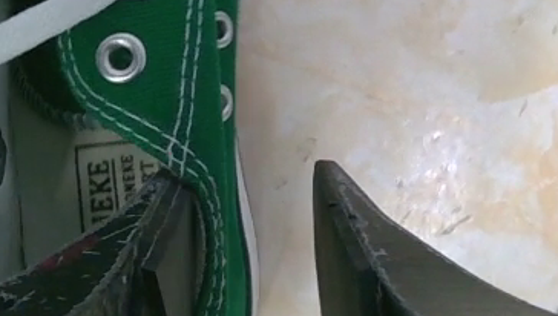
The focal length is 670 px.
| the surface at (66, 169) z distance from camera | 17.2 centimeters |
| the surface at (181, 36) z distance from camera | 13.0 centimeters |
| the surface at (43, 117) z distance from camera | 16.3 centimeters |
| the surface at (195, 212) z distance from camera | 13.4 centimeters |
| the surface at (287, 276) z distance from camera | 20.5 centimeters |
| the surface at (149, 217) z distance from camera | 10.7 centimeters |
